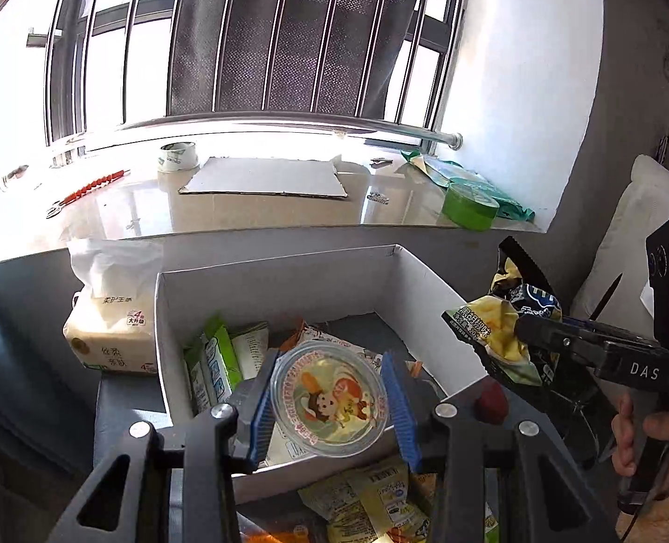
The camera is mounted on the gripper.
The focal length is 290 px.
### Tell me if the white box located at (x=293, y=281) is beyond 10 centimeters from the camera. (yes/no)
Yes

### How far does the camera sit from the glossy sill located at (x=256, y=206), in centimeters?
Maybe 39.1 centimeters.

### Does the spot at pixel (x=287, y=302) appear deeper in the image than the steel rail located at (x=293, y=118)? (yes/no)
No

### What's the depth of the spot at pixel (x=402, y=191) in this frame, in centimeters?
About 54.3 centimeters.

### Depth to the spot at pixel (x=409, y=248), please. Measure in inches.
Somewhere near 17.5 inches.

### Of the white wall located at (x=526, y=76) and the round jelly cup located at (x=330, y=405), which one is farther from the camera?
The white wall is deeper.

